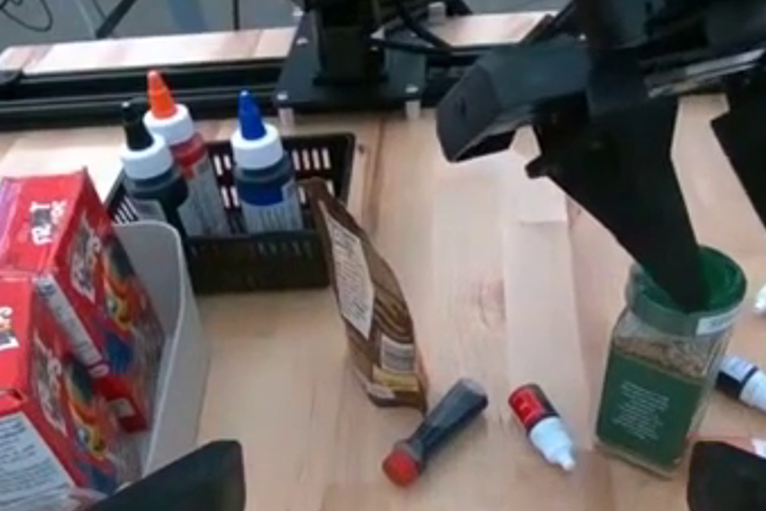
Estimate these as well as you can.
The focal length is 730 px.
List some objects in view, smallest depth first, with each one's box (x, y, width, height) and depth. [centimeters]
glass spice jar: [597, 246, 149, 229], 30.5 cm
brown snack bag: [303, 179, 124, 233], 35.5 cm
black tube with red cap: [382, 378, 106, 108], 37.4 cm
white bottle with blue cap: [230, 90, 73, 143], 42.5 cm
bottle with orange cap: [145, 70, 88, 165], 43.8 cm
black plastic basket: [108, 133, 247, 161], 44.5 cm

